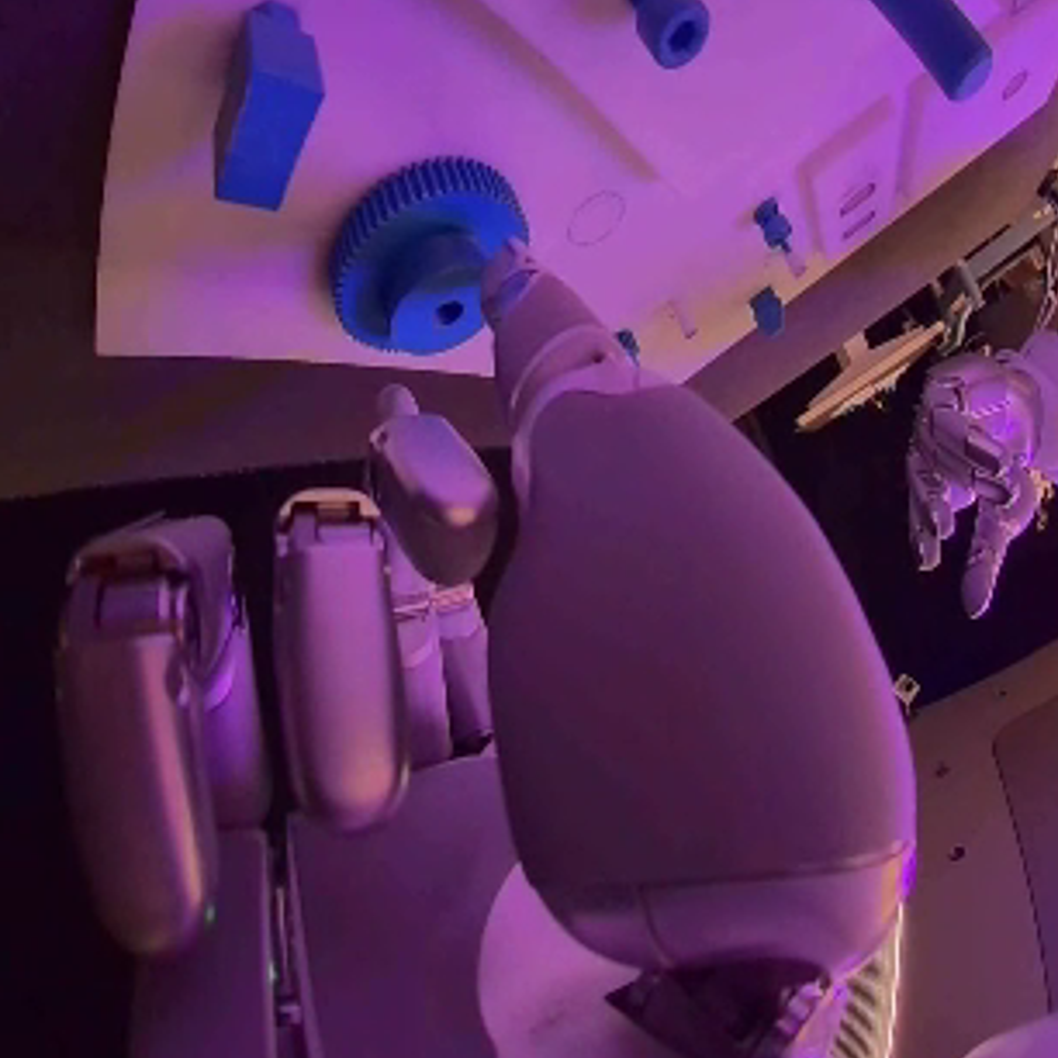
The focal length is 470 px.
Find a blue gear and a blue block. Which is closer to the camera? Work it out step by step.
Blue gear: pixel (423, 243), depth ≈ 11.1 cm
Blue block: pixel (267, 101), depth ≈ 5.4 cm
Comparison: 5.4 < 11.1
Closer: blue block
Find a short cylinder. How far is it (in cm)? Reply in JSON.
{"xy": [665, 15], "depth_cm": 6.5}
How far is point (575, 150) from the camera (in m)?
0.122
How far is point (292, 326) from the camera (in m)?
0.134
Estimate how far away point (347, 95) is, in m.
0.081
